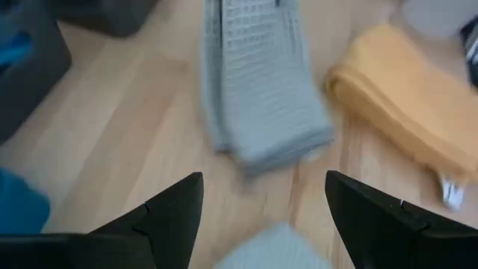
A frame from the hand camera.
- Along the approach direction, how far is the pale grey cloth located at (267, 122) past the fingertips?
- 12.7 cm
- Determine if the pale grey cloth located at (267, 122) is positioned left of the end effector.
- no
